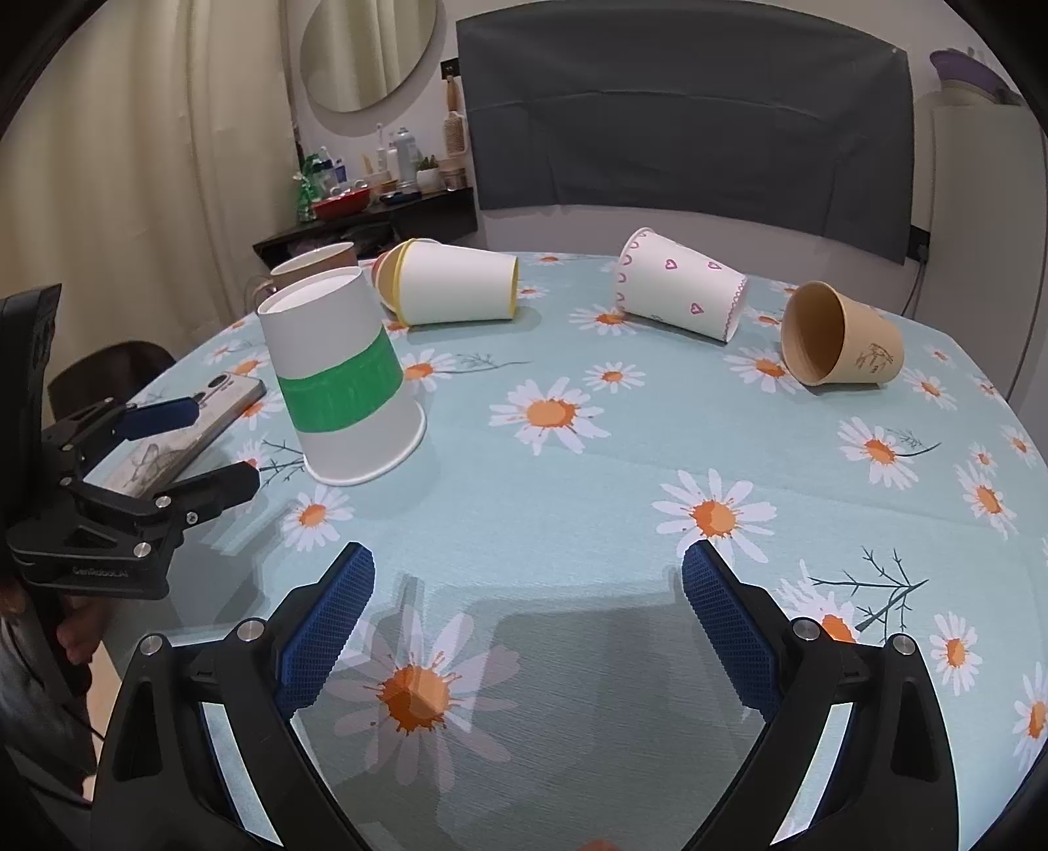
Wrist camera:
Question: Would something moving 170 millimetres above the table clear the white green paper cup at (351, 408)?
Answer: yes

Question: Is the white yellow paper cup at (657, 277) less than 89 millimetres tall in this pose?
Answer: yes

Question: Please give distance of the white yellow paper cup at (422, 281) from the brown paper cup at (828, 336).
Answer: Estimated: 307 millimetres.

